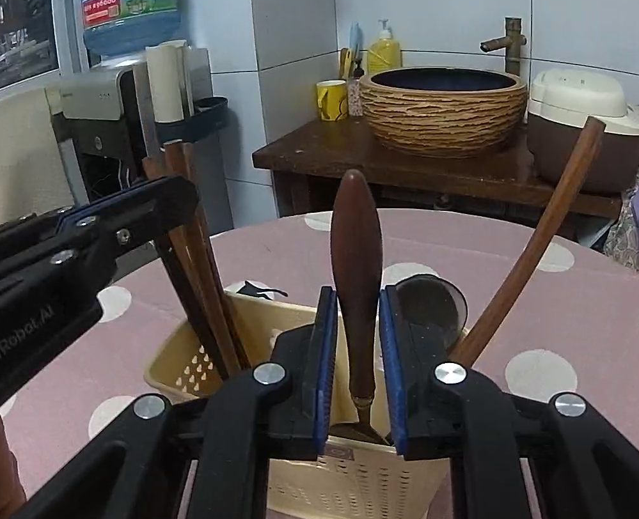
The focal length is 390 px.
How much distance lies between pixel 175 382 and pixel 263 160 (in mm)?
749

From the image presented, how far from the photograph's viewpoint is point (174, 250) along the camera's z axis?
18.0 cm

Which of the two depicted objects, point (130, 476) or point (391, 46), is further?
point (391, 46)

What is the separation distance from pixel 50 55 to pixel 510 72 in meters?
1.26

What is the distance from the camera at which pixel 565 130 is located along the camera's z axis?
1.673 ft

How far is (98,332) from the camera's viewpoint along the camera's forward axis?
1.356ft

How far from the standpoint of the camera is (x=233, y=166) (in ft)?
3.37

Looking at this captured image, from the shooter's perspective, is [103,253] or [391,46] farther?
[391,46]

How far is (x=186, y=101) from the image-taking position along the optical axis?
0.75m

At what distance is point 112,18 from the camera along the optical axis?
2.183 feet

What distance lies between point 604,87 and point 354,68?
2.419 feet

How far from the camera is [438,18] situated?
902mm

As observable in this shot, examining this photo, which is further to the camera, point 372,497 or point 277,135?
point 277,135

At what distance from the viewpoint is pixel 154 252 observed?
2.975ft

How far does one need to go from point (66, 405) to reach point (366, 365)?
0.36 metres

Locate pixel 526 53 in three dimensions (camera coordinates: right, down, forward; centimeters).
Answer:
(55.0, -53.9, 83.9)

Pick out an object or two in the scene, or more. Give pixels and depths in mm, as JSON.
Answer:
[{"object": "metal spoon", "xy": [429, 300], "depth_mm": 161}, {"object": "dark wooden-handled utensil", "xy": [354, 246], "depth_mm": 118}, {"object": "long wooden handle", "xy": [538, 234], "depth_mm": 126}]

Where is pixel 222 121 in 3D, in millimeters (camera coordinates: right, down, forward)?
(-233, -314, 861)
